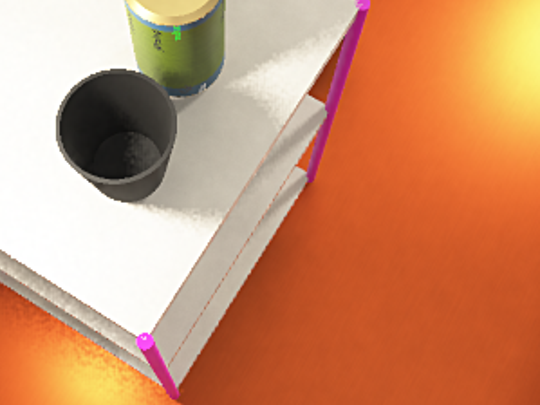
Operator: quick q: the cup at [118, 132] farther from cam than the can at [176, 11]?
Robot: Yes.
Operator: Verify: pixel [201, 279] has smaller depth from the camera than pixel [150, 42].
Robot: No.
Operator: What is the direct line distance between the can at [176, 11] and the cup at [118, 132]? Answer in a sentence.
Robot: That's roughly 0.131m.
